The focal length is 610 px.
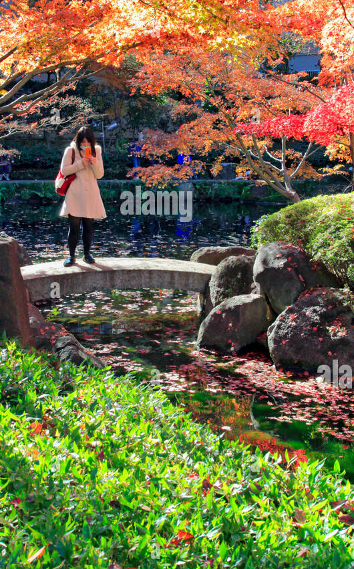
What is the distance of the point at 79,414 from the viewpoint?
3.99m

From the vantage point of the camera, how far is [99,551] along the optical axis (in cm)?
232

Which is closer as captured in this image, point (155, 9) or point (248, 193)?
point (155, 9)

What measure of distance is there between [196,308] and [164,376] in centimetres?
351

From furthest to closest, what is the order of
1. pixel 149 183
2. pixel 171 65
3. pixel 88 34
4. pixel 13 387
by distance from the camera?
1. pixel 149 183
2. pixel 171 65
3. pixel 88 34
4. pixel 13 387

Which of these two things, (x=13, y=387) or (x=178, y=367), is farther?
(x=178, y=367)

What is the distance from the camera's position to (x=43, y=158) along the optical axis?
29542 mm

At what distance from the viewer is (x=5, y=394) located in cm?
432

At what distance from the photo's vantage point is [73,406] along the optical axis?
4172 millimetres

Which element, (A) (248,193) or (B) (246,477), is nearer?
(B) (246,477)

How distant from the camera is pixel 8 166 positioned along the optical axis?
27.8 metres

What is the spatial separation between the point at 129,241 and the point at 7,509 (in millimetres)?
17002

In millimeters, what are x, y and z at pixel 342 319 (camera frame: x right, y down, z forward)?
(2029, 415, 7609)

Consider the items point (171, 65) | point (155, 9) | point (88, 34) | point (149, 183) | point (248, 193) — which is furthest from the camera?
point (248, 193)

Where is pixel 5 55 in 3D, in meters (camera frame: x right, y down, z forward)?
(-2.89, -3.85, 9.90)

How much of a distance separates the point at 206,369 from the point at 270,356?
94 centimetres

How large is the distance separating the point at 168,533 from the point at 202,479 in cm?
47

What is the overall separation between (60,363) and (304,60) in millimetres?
32923

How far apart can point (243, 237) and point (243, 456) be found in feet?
53.3

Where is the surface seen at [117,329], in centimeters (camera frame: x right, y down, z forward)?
(-92, 68, 946)

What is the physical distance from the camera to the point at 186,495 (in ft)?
9.31

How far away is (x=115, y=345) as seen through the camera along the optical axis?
8.58 m

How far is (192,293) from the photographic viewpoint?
12228 mm
